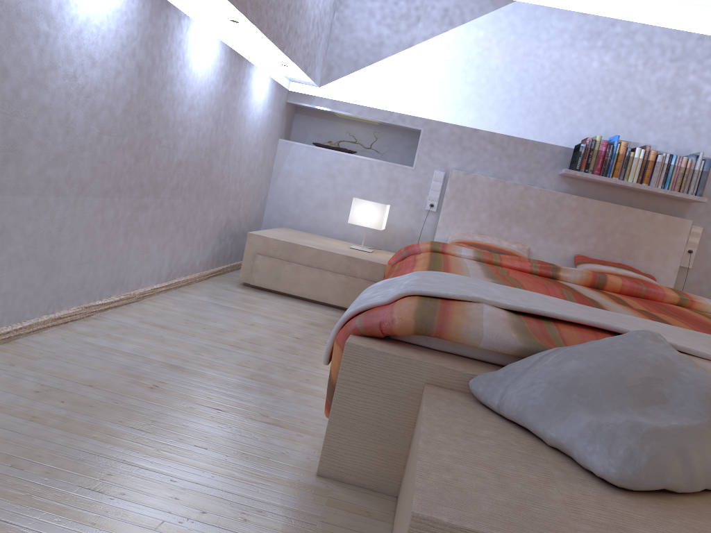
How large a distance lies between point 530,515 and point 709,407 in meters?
0.58

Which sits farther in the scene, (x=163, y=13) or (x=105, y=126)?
(x=163, y=13)

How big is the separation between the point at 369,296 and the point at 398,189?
269 cm

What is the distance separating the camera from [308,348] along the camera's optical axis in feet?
8.89

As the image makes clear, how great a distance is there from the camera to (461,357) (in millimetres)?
1619

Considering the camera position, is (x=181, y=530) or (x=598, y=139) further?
(x=598, y=139)

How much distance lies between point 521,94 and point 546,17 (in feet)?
1.74

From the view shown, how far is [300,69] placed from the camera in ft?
12.8

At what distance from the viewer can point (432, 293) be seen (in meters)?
1.67

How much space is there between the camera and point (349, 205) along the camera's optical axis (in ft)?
14.9

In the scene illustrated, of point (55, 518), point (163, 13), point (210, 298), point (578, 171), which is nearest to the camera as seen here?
point (55, 518)

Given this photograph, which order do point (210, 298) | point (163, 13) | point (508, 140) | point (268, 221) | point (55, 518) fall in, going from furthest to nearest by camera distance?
1. point (268, 221)
2. point (508, 140)
3. point (210, 298)
4. point (163, 13)
5. point (55, 518)

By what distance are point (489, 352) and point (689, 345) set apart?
56cm

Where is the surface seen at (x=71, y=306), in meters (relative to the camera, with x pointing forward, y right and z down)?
(2.36, -1.09, 0.15)

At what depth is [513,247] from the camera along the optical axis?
4.24 m

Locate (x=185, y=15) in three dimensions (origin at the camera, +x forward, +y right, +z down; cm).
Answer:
(271, -75, -110)

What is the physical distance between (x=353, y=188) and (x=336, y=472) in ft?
10.4

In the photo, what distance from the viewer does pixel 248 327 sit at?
2.83 m

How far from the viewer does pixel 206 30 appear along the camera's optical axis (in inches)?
116

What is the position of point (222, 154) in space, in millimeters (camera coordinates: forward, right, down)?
(3524, -761, -642)

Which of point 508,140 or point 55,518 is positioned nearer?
point 55,518

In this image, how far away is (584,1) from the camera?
4.18 meters

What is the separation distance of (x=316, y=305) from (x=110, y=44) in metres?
1.88
